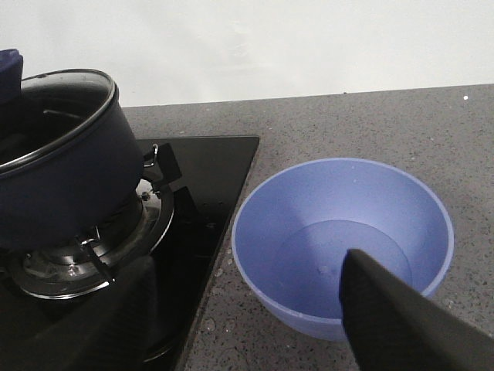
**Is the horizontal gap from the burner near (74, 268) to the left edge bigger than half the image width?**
no

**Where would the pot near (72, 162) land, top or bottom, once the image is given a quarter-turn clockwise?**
top

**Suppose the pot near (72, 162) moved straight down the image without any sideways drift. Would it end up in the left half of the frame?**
yes

